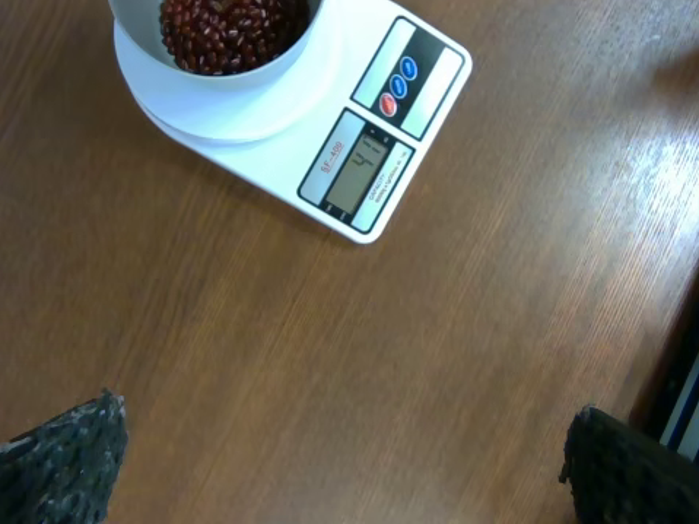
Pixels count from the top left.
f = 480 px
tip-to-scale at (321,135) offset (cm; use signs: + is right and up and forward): [-2.1, 1.0, 24.8]
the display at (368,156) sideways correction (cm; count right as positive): 1.0
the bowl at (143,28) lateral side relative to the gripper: left
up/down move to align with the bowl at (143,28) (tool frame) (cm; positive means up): 7.4
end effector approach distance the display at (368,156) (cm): 24.6
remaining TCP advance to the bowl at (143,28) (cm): 23.4
